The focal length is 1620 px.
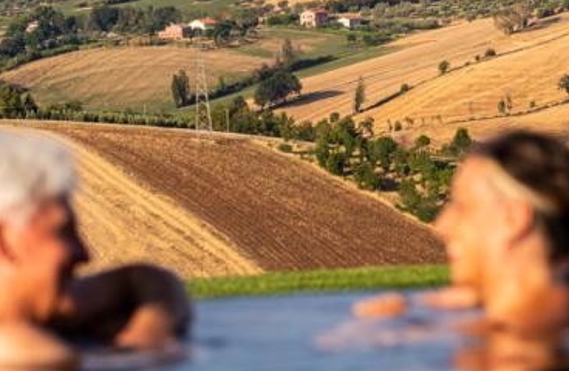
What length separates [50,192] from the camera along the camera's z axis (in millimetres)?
5437

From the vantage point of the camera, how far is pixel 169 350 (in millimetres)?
6198

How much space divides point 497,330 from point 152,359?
1288 mm

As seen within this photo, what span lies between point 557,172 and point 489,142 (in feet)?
0.87

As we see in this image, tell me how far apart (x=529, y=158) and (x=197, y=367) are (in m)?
1.47

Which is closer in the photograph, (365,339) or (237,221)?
(365,339)

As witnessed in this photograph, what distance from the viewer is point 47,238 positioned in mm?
5491

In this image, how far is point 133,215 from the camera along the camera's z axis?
77448 millimetres

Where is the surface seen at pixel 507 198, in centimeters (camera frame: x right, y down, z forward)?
(80, 5, 578)

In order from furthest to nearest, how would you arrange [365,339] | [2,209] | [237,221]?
[237,221]
[365,339]
[2,209]

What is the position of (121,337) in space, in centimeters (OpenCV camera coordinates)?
(-61, 57, 608)

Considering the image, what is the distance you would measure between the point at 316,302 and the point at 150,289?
2809mm

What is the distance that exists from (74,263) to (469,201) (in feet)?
4.66

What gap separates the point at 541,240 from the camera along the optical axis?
19.4ft

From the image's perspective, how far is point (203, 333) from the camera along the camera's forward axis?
712cm

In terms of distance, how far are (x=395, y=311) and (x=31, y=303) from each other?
2.09 meters

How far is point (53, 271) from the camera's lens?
18.5 ft

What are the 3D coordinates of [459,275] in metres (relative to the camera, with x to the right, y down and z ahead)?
(0.66, 0.34, 6.11)

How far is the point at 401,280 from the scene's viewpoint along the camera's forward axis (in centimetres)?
1298

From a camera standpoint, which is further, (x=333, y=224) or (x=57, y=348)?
(x=333, y=224)

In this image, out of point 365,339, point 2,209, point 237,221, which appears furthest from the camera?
point 237,221

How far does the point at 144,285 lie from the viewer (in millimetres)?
6323

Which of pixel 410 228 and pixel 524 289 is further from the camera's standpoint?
pixel 410 228
